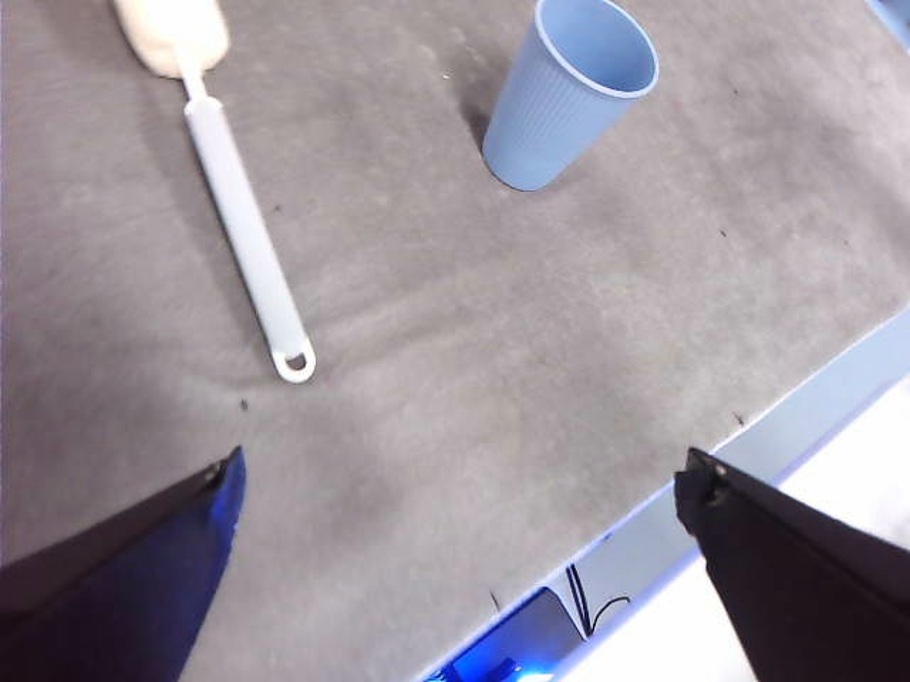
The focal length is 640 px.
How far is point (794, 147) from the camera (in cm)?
62.2
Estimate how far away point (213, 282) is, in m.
0.343
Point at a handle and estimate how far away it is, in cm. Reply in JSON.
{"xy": [222, 164], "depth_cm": 35.3}
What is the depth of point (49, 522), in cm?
26.9
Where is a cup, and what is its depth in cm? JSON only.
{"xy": [592, 46], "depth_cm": 43.1}
